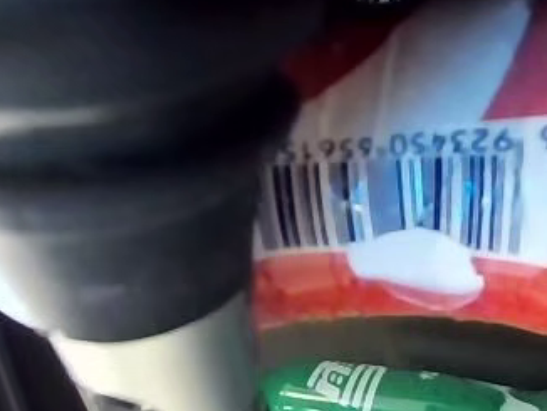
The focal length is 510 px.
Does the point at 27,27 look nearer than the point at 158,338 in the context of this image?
Yes

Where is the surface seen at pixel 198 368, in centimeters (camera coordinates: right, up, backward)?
(-1.1, -2.4, -7.5)

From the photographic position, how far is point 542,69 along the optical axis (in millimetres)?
71

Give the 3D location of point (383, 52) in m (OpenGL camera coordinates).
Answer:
(0.018, 0.025, -0.082)

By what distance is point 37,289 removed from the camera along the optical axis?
66mm

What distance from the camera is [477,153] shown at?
2.93 inches

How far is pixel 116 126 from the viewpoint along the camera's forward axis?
0.176 feet

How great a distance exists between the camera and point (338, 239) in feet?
0.274

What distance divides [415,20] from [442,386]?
194 mm

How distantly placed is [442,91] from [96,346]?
0.203 feet

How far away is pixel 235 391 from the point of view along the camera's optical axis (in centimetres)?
8.1

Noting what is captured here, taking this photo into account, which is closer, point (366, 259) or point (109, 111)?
point (109, 111)

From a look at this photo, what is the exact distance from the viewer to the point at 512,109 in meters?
0.073

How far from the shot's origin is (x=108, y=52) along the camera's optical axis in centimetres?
5.0

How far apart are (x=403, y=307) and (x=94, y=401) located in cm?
5.1

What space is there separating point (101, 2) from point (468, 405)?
8.78 inches

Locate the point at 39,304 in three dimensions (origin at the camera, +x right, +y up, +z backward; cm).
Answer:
(-2.9, -1.2, -6.8)

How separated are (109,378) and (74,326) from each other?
0.036 feet

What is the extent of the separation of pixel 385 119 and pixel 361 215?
16 mm

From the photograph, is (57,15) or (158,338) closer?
(57,15)

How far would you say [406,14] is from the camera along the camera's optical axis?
3.28 inches
